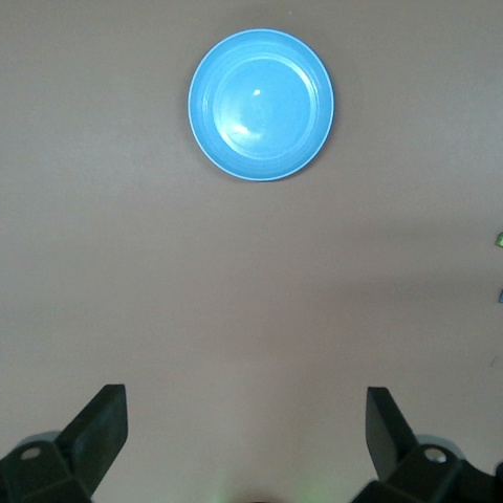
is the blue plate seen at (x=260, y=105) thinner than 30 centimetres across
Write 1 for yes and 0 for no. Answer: 1
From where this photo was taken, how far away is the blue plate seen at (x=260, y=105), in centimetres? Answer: 57 centimetres
